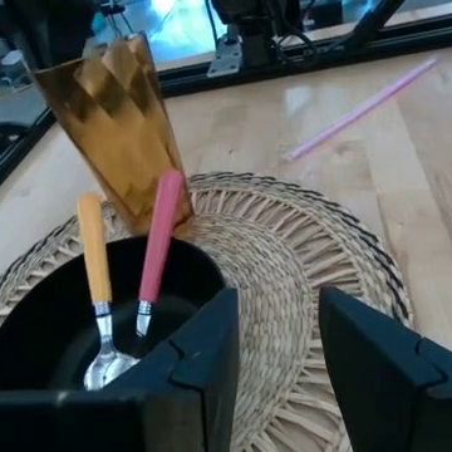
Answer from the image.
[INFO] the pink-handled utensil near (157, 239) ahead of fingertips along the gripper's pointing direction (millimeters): 170
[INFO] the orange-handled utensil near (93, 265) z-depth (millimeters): 288
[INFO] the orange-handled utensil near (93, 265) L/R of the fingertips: left
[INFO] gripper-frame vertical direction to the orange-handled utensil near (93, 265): down
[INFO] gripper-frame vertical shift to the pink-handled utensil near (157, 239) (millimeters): down: 48
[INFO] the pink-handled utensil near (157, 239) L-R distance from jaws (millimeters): left: 67
